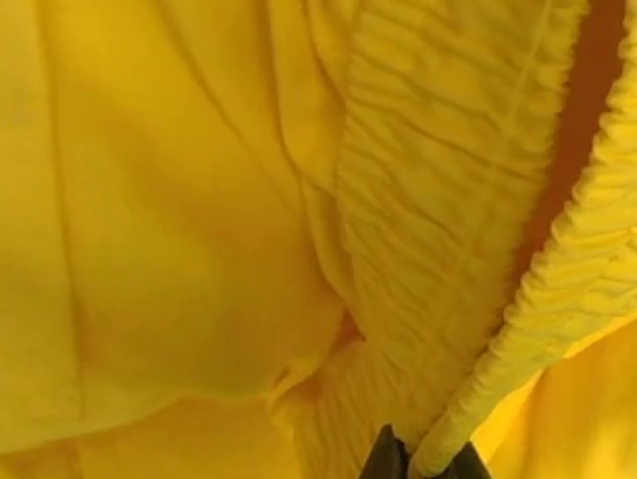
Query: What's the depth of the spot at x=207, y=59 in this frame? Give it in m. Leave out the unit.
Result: 0.175
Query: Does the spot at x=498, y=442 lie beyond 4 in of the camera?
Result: yes
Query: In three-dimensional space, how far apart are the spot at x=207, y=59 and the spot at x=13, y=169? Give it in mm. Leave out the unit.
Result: 44
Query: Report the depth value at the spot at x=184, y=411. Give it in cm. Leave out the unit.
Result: 19.5
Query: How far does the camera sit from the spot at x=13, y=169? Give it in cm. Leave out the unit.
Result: 17.6
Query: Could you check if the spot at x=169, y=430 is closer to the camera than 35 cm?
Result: yes
